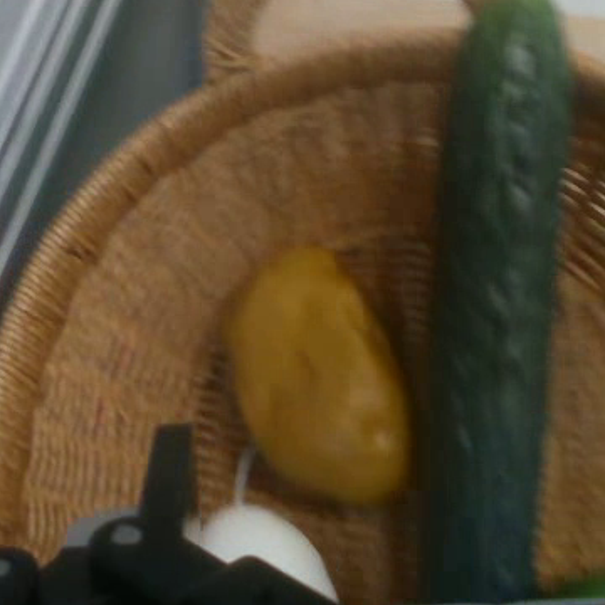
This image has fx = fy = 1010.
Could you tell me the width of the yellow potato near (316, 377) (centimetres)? 5.5 centimetres.
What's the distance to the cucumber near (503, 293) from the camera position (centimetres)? 30.3 centimetres.
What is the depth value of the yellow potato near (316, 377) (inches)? 13.2 inches.
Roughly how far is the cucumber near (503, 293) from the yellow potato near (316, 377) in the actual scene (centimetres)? 6.8 centimetres.
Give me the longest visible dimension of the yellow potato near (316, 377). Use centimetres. 9.1 centimetres.
